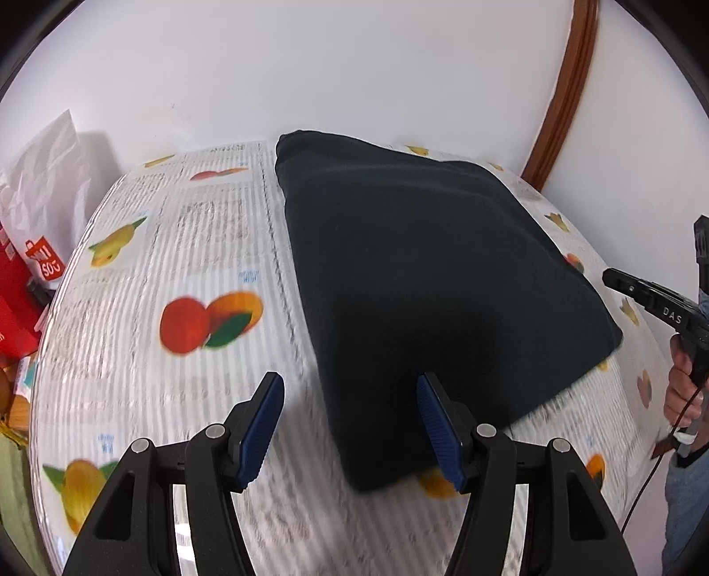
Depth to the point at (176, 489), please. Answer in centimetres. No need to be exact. 10 cm
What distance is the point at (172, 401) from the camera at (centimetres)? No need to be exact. 13 cm
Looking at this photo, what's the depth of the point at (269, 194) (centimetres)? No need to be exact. 28 cm
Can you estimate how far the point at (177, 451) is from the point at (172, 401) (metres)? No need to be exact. 0.09 m
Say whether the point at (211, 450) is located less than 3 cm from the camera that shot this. No
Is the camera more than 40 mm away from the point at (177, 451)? Yes
